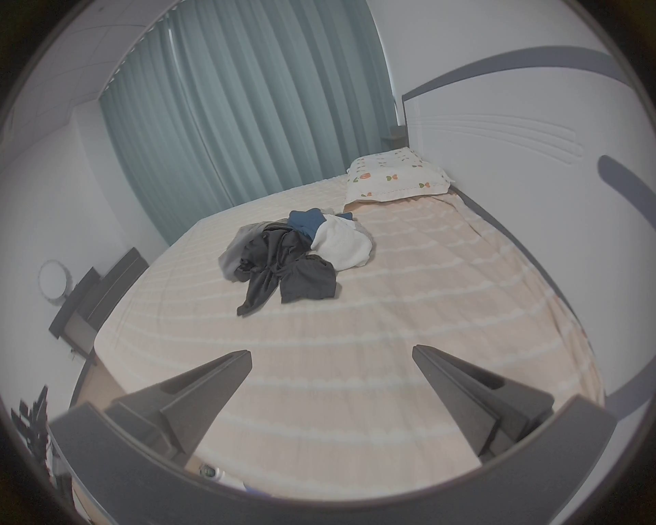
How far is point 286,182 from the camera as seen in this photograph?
1.537 m

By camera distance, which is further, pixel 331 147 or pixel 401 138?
pixel 331 147

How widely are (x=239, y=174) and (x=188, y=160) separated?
2.139 feet

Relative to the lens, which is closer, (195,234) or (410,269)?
(410,269)

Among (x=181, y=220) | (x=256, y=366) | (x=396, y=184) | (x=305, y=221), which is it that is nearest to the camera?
(x=256, y=366)

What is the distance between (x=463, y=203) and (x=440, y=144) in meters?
0.295

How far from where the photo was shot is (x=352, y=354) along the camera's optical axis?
0.274 m

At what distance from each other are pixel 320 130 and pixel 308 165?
317 millimetres

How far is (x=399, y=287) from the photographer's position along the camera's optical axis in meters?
0.351

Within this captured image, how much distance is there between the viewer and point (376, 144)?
132.9 cm

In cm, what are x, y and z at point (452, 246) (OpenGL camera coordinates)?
(31.6, 4.0, -38.8)

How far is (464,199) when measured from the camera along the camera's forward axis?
1.644 ft

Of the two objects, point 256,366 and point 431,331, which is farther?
point 256,366

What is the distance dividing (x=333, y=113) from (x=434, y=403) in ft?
5.543

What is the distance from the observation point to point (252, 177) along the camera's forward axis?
4.992 feet

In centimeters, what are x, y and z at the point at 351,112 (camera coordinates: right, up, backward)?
(19.1, 120.4, -115.4)

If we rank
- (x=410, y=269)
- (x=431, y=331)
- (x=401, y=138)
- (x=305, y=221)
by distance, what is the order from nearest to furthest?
(x=431, y=331), (x=410, y=269), (x=305, y=221), (x=401, y=138)

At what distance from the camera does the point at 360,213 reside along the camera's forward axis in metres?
0.631

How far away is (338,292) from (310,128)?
4.734ft

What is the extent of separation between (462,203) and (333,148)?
47.24 inches

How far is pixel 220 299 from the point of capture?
1.582 feet

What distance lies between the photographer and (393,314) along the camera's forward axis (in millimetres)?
309

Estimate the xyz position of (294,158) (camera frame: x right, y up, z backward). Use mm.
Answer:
(-288, 912, -1395)
